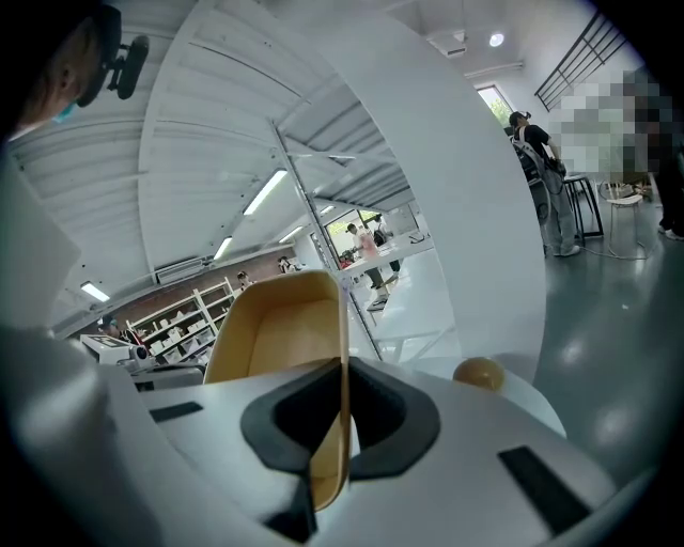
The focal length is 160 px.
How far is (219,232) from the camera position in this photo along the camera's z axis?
125.83 inches

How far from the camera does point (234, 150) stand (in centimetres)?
148.2

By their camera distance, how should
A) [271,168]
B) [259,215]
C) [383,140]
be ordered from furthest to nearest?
1. [259,215]
2. [271,168]
3. [383,140]

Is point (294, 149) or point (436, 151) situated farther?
point (294, 149)

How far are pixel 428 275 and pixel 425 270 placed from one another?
0.488ft

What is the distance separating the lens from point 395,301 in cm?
118.5

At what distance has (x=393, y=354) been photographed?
788 millimetres

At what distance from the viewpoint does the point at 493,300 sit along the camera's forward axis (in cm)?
29.3

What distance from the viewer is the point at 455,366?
1.164ft

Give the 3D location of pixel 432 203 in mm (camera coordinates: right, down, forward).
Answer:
(186, -157, 300)

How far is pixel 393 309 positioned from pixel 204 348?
4.458m

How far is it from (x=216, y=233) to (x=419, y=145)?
4.363 m

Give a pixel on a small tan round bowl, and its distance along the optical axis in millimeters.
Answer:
(478, 373), 289 millimeters

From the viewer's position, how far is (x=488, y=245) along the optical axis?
0.266 meters

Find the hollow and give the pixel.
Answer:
(278, 331)

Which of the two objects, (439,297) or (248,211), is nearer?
(439,297)

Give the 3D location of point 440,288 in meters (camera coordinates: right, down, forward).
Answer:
(0.677, 0.082, 1.035)

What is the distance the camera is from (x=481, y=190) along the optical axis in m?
0.239

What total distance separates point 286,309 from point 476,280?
383 millimetres
